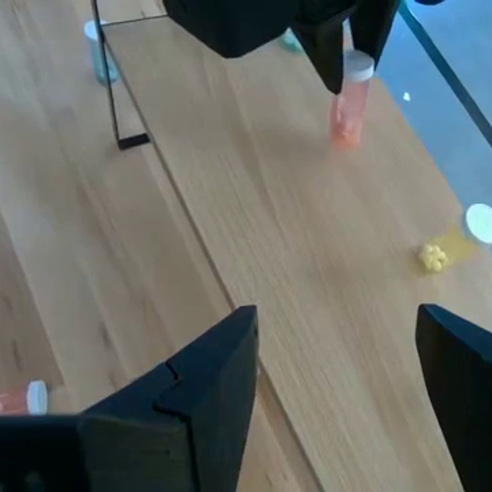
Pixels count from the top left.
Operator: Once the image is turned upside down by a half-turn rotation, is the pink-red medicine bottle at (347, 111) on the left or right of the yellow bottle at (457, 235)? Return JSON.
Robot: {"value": "right"}
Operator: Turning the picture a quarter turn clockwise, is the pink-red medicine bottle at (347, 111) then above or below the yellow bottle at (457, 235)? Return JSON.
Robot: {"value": "above"}
